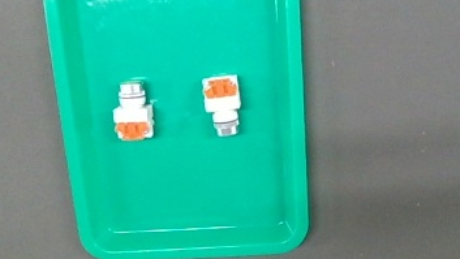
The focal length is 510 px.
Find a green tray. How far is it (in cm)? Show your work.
Location: (167, 24)
Endpoints: (60, 115), (302, 101)
Size in pixels = √((302 − 60)² + (115 − 101)²) = 242 px
Physical size ≈ 26.2 cm
Distance from the camera = focal length × physical size ÷ size in pixels = 510 × 26.2 ÷ 242 = 55.2 cm
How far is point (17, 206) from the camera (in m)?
0.600
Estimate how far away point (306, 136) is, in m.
0.580
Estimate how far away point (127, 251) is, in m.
0.584
